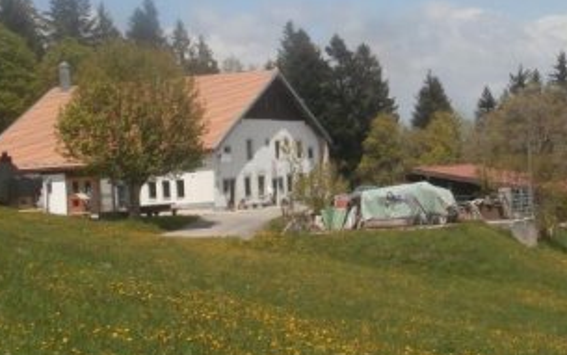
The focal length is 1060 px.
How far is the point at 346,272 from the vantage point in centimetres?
3207

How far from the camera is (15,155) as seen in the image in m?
67.0

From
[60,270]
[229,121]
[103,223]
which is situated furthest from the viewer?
[229,121]

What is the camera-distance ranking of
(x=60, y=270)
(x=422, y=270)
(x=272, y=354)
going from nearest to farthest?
(x=272, y=354), (x=60, y=270), (x=422, y=270)

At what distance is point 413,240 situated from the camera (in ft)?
132

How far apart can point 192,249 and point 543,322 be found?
39.8ft

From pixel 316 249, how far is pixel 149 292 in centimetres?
2125

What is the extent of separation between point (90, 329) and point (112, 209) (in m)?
46.1

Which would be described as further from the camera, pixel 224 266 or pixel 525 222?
pixel 525 222

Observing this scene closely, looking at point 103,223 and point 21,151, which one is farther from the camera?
point 21,151

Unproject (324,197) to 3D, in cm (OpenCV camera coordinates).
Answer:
(181, 90, 4662)

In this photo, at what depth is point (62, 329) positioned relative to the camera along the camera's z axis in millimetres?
14325

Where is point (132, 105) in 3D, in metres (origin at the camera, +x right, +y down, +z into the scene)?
(-6.83, -3.31, 48.68)

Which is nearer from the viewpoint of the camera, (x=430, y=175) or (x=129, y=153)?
(x=129, y=153)

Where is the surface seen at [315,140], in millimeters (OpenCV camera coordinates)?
(2290, -2680, 76246)

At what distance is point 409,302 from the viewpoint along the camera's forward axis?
2668cm

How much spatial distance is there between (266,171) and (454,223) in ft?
86.7

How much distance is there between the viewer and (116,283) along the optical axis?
19767mm

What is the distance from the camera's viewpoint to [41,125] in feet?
237

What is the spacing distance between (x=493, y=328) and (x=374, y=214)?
75.5 ft

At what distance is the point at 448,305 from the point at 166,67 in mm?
46374

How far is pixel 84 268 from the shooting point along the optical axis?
2182cm

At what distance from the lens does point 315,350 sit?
1599cm
